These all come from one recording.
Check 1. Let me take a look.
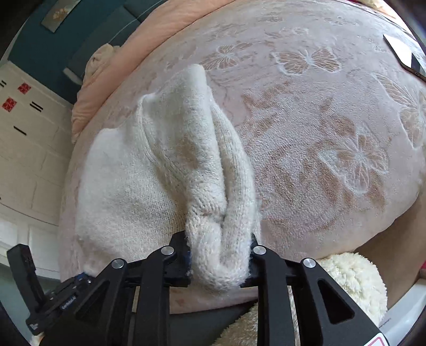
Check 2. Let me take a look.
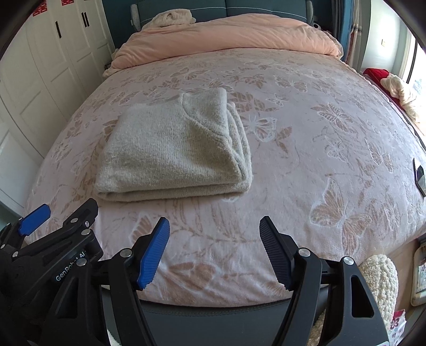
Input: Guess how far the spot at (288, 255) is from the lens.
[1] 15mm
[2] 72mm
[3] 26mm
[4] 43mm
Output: 2
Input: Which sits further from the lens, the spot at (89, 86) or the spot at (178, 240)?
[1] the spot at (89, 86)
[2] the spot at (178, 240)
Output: 1
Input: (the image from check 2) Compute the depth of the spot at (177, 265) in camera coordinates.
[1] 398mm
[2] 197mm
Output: 2
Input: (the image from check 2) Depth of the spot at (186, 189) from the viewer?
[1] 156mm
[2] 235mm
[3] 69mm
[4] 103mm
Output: 2
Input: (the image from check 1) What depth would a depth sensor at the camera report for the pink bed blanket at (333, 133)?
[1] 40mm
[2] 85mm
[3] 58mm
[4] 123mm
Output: 4
